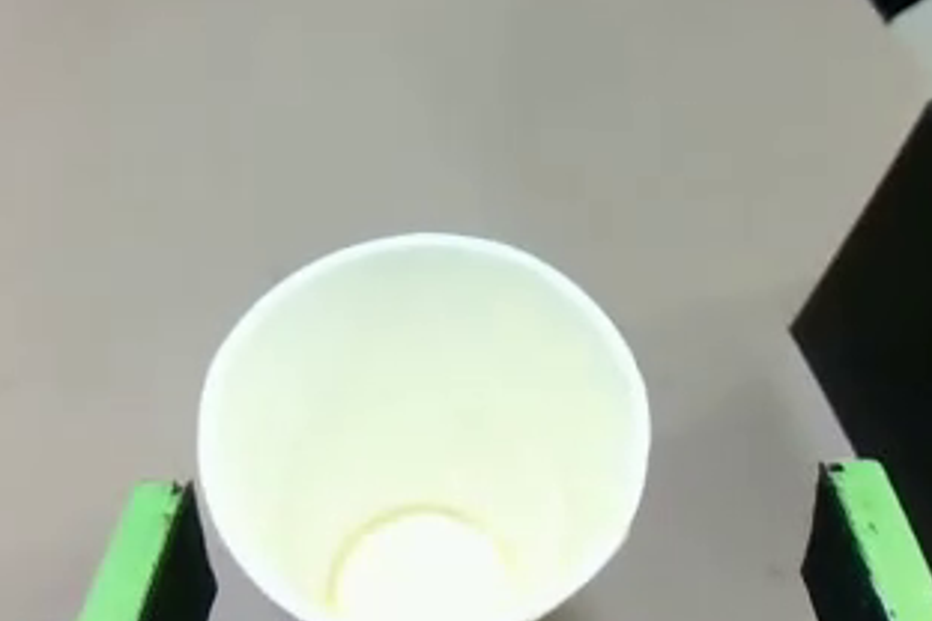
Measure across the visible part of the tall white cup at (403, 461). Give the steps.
Physical span ≈ 8.8 cm
Edges: (268, 597), (579, 286)
Span in pixels = sqrt((579 - 268)^2 + (597 - 286)^2) = 440 px
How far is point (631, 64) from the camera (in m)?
0.470
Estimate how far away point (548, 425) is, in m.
0.265
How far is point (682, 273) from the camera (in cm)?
41.6
